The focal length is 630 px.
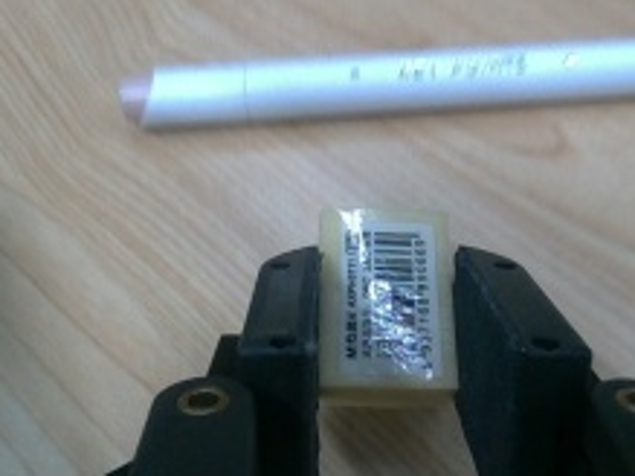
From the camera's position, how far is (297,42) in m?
0.161

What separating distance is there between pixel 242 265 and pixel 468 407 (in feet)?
0.195

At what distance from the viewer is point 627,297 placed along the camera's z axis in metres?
0.125

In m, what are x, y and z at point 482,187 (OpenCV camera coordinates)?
(0.036, -0.011, 0.139)

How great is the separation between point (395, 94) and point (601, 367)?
7.1 cm

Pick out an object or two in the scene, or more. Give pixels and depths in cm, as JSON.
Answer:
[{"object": "small eraser", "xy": [384, 303], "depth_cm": 9.8}]

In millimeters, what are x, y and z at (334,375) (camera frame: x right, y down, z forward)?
(3, 20, 92)

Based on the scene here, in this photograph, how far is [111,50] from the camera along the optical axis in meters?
0.162

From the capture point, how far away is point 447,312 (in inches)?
3.82

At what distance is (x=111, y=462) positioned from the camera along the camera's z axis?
0.369 feet

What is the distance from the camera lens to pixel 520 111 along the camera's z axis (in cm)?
14.8

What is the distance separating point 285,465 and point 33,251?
86mm

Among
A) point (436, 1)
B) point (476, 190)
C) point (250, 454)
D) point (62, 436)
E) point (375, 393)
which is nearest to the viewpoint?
point (250, 454)

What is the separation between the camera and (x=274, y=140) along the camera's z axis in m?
0.147

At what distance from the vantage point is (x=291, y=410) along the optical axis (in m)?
0.074

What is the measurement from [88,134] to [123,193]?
0.019 metres

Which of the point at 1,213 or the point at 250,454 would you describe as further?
the point at 1,213

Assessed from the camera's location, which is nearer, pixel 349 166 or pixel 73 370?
pixel 73 370
